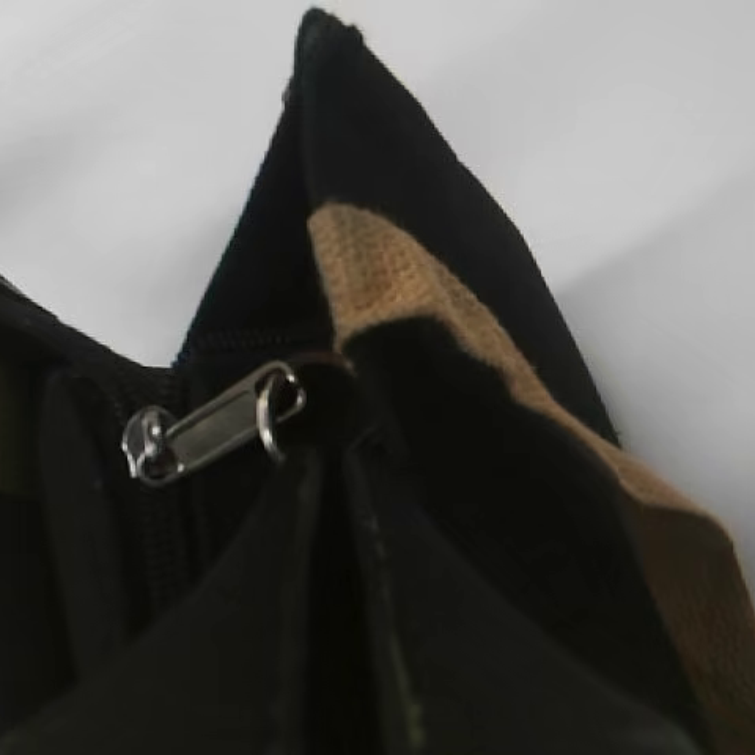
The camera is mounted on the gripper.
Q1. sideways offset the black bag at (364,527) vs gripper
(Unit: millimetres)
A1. Right 3 mm.

